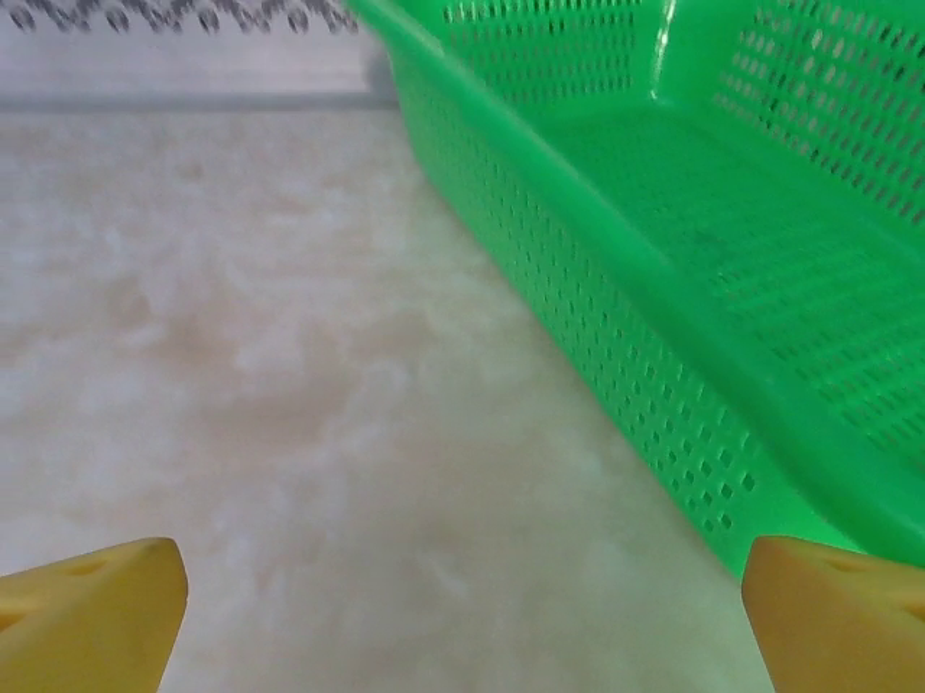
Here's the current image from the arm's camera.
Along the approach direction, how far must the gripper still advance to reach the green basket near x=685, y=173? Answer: Roughly 27.4 centimeters.
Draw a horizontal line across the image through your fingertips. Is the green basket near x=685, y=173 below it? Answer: No.
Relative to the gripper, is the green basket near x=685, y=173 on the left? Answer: No.
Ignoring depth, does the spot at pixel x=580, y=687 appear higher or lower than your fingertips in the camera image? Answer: Lower.
